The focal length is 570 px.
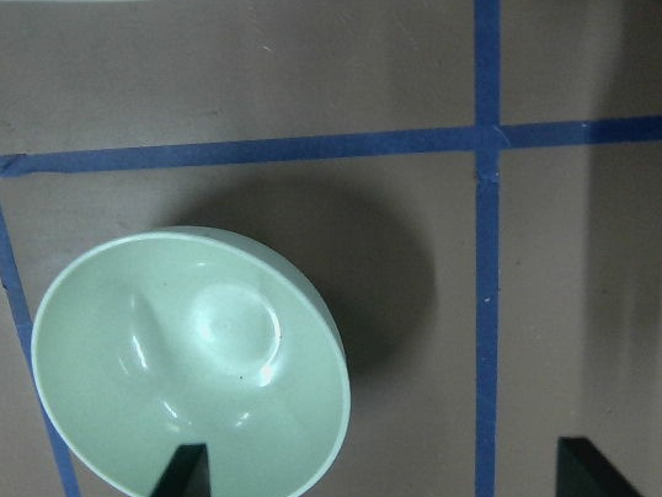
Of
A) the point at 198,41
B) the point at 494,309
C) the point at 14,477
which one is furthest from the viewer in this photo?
the point at 14,477

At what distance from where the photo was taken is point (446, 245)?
0.26 m

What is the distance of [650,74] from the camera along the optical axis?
0.723 feet

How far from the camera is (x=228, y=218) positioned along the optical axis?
0.872 ft

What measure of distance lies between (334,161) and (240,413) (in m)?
0.14

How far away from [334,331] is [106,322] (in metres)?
0.12

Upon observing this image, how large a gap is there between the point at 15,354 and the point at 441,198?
24.1cm

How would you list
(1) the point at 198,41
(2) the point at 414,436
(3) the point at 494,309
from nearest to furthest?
(1) the point at 198,41 < (3) the point at 494,309 < (2) the point at 414,436

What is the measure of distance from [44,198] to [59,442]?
0.476 feet

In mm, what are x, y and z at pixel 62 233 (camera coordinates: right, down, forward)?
(-131, -8, 281)

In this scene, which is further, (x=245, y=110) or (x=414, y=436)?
(x=414, y=436)

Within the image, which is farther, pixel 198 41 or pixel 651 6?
pixel 198 41

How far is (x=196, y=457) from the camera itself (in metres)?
0.14

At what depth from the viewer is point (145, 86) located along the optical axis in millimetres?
251

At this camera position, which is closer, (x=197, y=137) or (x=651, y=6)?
(x=651, y=6)

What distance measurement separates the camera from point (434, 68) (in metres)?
0.23

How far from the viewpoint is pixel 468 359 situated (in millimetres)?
272

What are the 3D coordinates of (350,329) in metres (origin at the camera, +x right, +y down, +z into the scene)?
(0.009, 0.039, 0.276)

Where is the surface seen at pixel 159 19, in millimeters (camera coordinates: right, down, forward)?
(-72, -96, 241)

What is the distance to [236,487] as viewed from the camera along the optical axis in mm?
262

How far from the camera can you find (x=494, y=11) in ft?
0.73

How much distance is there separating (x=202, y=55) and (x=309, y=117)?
52 mm

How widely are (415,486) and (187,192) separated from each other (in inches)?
7.52
